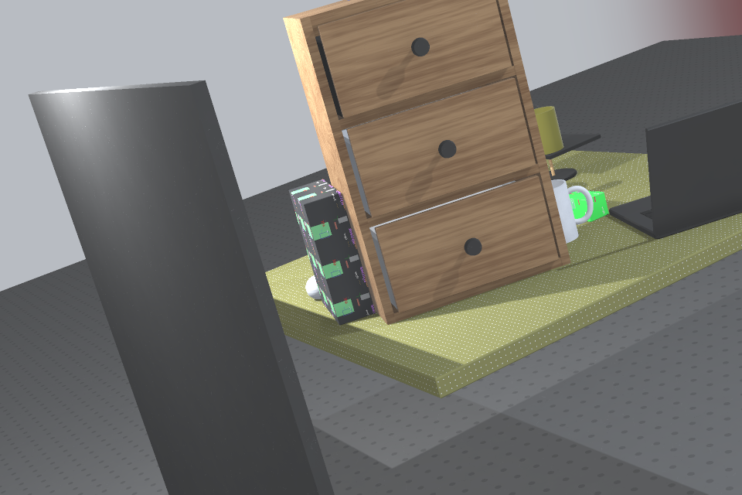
(1) Next, the distance between point (705, 215) and the box at (332, 250). Round it.
Solution: 0.6 metres
(2) For this photo, is the box at (332, 250) or point (733, 429) closer to the camera?
Solution: The box at (332, 250)
(3) From the camera's point of view, is point (600, 82) or point (573, 182) farther away?
Solution: Point (600, 82)
(4) Check which of point (558, 257) and point (292, 406) is farther from the camera.
Solution: Point (558, 257)
(5) checking depth order, point (705, 215) or point (560, 175) nearer the camera?
Solution: Point (705, 215)
